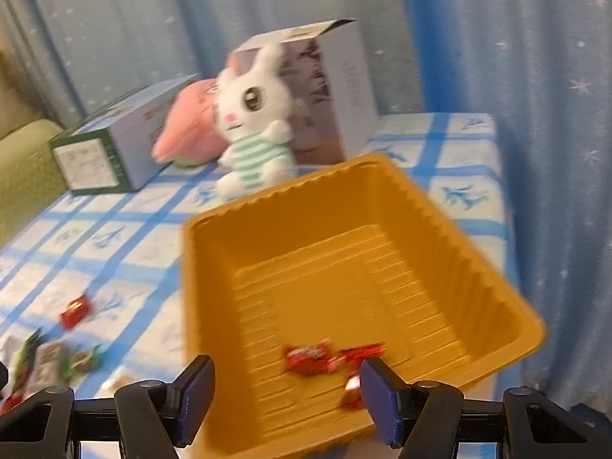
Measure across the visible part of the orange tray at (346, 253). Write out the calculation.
Actual size ≈ 21.2 cm
Edge pixels: (187, 357), (480, 252)
Apparent size = √((480 − 187)² + (357 − 252)²) = 311 px
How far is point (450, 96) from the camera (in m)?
0.637
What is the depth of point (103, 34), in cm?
108.2
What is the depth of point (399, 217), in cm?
37.7
